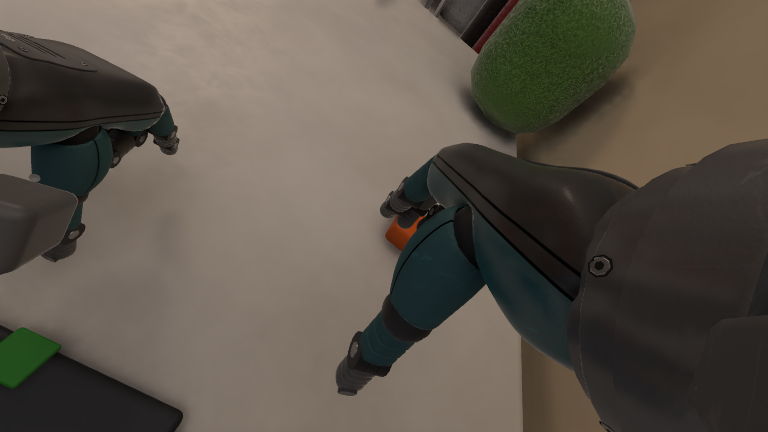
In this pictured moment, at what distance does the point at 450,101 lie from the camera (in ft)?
2.59

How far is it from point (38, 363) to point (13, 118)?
171mm

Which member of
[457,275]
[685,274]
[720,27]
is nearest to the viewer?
[685,274]

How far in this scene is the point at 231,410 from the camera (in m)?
0.23

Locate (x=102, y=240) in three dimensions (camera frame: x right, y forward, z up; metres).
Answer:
(-0.246, 0.244, -0.021)

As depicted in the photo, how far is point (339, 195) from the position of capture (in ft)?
1.33

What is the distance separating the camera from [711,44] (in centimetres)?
54.0

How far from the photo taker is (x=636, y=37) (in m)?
0.77

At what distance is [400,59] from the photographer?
2.504 feet

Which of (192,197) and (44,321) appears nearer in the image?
(44,321)

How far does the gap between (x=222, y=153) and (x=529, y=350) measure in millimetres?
568

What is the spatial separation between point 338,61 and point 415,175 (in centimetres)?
54.4

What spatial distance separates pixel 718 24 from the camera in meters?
0.55

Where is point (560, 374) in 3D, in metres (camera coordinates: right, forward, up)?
(0.265, 0.418, -0.238)

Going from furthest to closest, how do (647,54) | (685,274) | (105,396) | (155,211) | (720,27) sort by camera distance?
(647,54)
(720,27)
(155,211)
(105,396)
(685,274)

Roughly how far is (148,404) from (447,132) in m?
0.67

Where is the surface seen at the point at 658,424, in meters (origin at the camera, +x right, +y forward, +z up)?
(0.035, 0.036, -0.027)

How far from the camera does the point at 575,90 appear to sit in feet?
2.18

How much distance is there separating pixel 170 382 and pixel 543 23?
85.0 centimetres

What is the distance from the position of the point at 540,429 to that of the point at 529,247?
487 mm

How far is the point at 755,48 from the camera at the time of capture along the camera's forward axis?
0.46m

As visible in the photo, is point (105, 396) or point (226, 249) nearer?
point (105, 396)

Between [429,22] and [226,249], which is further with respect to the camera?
[429,22]
